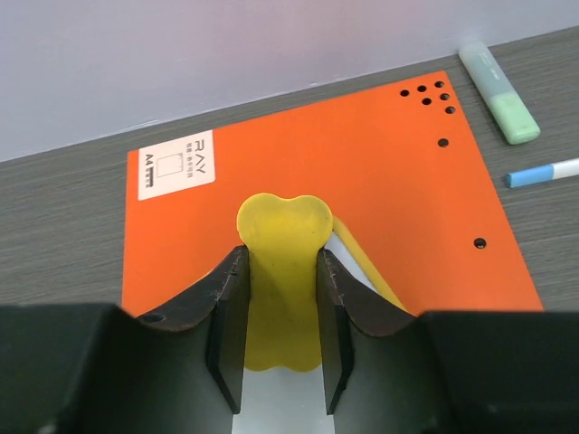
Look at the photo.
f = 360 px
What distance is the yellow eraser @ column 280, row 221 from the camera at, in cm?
13.6
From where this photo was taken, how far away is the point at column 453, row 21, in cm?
30.7
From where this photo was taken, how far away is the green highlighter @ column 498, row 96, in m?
0.297
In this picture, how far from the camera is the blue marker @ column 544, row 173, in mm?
264
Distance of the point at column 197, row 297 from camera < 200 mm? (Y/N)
Y
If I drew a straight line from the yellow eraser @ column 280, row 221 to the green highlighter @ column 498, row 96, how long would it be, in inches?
10.3
